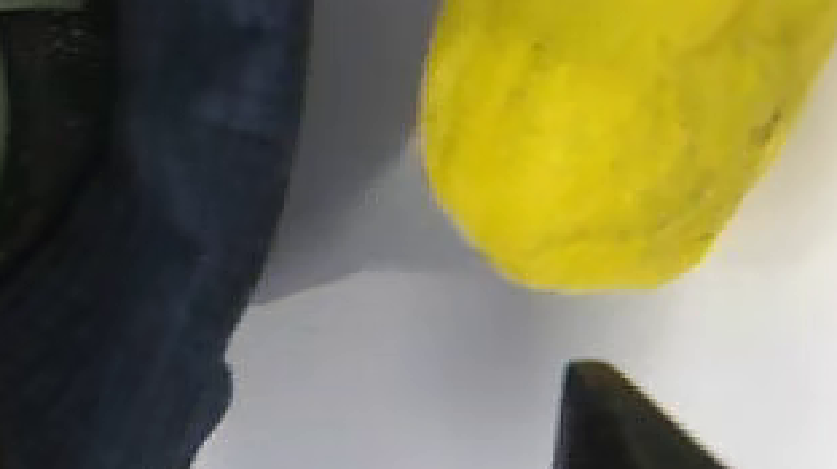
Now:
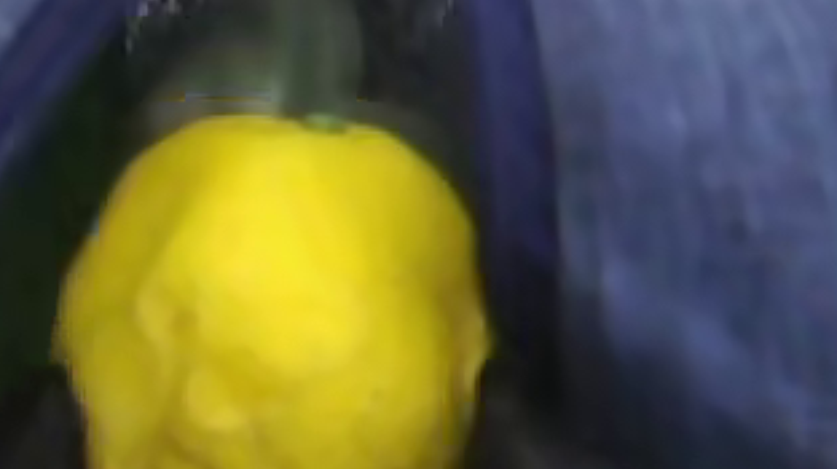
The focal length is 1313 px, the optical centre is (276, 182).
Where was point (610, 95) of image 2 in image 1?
out of view
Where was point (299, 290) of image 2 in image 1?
out of view
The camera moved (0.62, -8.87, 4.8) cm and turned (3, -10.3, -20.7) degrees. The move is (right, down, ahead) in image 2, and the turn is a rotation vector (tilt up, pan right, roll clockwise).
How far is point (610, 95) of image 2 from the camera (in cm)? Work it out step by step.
Same point in image 1: out of view, so can't triangulate
Depth by eye ≈ 9.7 cm
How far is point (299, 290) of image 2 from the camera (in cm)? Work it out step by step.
Same point in image 1: out of view, so can't triangulate
Depth by eye ≈ 9.2 cm
